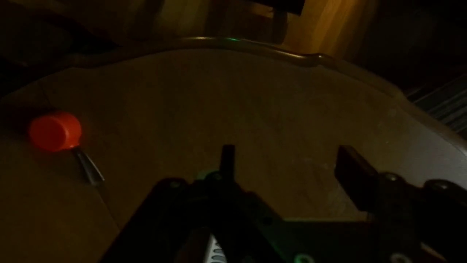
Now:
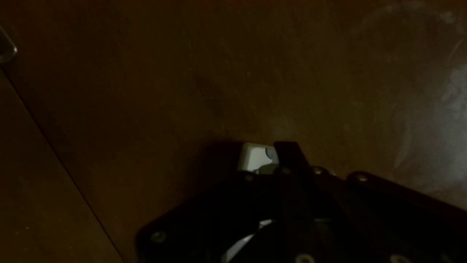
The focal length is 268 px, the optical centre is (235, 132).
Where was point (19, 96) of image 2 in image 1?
[101, 200]
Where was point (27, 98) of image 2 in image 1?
[105, 201]
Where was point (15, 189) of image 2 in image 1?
[96, 243]
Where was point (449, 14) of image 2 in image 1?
[327, 165]
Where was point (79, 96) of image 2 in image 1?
[130, 200]
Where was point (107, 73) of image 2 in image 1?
[144, 190]
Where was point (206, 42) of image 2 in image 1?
[195, 176]
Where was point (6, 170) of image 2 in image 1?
[92, 234]
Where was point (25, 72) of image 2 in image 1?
[105, 189]
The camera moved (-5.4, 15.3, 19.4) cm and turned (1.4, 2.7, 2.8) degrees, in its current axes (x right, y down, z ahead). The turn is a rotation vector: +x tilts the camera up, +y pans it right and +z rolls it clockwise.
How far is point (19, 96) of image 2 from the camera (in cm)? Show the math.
In image 1: (101, 200)
Lens distortion: small
Corrected for the turn = (101, 200) rotated by (-1.4, -2.7, -2.8) degrees = (88, 216)
Parallax in y = 216 - 96 = 120 px
Pixels from centre = 216 - 132 = 84 px
Depth = (focal length * move down - pixels from centre * move ahead) / parallax = (268 * 15.3 - 84 * 19.4) / 120 = (4100.4 - 1629.6) / 120 = 2470.8 / 120 = 20.6 cm
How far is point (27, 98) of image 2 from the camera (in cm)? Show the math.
In image 1: (105, 201)
Lens distortion: small
Corrected for the turn = (105, 201) rotated by (-1.4, -2.7, -2.8) degrees = (92, 217)
Parallax in y = 217 - 98 = 119 px
Pixels from centre = 217 - 132 = 85 px
Depth = (focal length * move down - pixels from centre * move ahead) / parallax = (268 * 15.3 - 85 * 19.4) / 119 = (4100.4 - 1649) / 119 = 2451.4 / 119 = 20.6 cm
